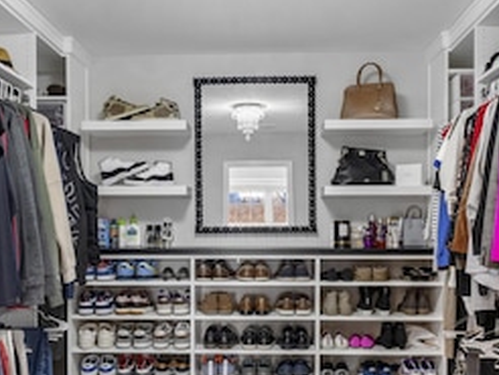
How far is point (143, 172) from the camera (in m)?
3.182
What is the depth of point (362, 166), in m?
3.137
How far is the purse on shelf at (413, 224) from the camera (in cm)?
311.7
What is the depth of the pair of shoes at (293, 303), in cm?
304.7
